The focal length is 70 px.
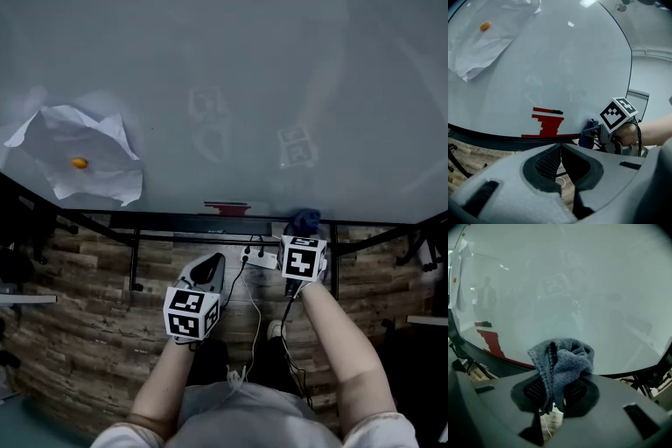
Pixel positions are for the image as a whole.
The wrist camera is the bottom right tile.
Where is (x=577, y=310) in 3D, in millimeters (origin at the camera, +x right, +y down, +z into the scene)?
(23, -33, 83)

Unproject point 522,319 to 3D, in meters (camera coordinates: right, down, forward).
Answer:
(-0.059, -0.027, 0.094)

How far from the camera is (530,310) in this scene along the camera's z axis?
8.9 centimetres

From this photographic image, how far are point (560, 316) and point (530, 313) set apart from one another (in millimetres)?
46

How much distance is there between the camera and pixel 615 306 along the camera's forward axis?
74mm

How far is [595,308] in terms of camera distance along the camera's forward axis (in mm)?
79

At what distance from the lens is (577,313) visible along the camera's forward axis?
3.30 inches

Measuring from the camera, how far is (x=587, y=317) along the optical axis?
0.277ft

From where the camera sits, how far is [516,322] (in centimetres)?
9.7

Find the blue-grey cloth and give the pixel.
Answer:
[564,359]

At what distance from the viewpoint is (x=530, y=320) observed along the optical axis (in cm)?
9.3

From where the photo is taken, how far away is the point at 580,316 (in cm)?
8.5
